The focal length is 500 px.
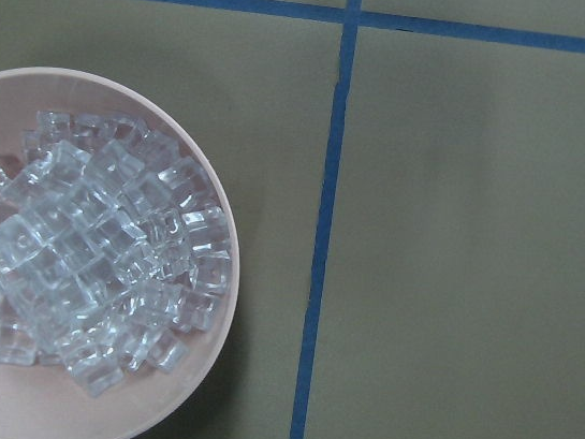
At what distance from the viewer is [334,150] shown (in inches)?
13.64

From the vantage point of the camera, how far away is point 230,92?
1.141 ft

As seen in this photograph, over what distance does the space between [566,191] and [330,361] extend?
20.5cm

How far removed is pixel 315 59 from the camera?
13.52 inches

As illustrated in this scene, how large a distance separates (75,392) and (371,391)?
19.8 cm

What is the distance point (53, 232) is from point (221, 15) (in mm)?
181

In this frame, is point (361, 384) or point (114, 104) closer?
point (114, 104)

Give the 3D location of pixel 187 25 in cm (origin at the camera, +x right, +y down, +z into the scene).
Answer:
(-7.3, -13.4, 34.7)

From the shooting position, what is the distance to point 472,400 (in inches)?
13.87

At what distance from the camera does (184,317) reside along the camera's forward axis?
0.309 m

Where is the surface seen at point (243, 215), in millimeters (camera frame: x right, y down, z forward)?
(-35, -3, 352)

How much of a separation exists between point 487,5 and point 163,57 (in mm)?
226

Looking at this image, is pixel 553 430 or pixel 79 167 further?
pixel 553 430

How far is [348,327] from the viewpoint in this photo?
13.92 inches

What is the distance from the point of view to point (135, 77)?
35.1cm

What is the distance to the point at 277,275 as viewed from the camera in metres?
0.354

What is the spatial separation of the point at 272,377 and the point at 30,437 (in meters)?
0.153

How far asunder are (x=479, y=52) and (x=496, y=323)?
191 mm

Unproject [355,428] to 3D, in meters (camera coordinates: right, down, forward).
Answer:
(0.046, 0.152, 0.358)

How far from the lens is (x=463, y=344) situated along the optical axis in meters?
0.350

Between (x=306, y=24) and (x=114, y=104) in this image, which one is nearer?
(x=114, y=104)
